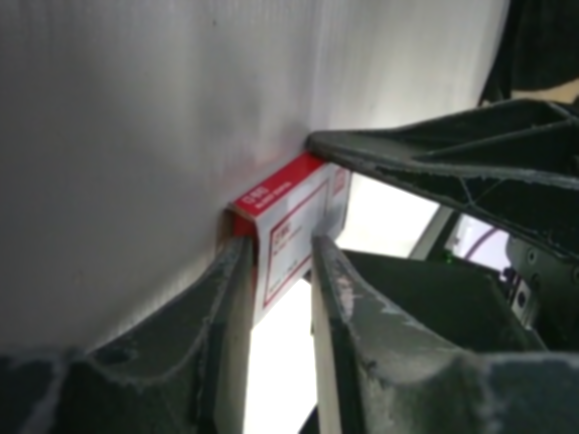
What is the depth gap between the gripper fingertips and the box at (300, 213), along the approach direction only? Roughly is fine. 2 centimeters from the fingertips.
